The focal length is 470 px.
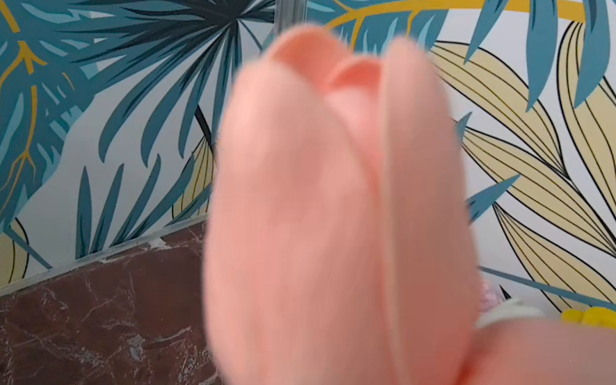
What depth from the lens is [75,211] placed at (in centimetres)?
63.9

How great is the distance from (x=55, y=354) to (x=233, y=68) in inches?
15.45

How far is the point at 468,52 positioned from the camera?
49.7 centimetres

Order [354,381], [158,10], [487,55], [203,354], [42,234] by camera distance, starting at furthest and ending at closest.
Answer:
[42,234] > [158,10] > [203,354] > [487,55] > [354,381]

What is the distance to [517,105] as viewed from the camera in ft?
1.546

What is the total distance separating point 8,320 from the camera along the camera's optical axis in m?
0.535

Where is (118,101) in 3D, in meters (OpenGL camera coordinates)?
(-0.237, 0.110, -0.599)

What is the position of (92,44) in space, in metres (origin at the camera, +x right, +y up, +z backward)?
(-0.247, 0.162, -0.543)

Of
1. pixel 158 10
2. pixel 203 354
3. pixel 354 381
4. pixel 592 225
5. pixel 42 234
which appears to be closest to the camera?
pixel 354 381

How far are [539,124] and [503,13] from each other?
0.366 ft

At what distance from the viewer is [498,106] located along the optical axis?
0.488m

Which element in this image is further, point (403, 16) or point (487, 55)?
point (403, 16)

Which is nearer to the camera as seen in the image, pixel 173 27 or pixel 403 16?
pixel 403 16

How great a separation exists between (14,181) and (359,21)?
456 mm

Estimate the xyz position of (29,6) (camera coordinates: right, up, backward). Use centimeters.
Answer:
(-28.6, 18.1, -48.6)

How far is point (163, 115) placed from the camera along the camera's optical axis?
652 mm

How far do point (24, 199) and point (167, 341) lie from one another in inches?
9.54

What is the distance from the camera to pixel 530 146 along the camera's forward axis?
1.549ft

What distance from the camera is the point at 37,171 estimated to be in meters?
0.581

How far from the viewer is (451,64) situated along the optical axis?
51.6 centimetres

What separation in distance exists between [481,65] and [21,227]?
575mm

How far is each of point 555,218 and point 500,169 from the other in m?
0.072

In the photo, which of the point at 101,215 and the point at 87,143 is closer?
the point at 87,143
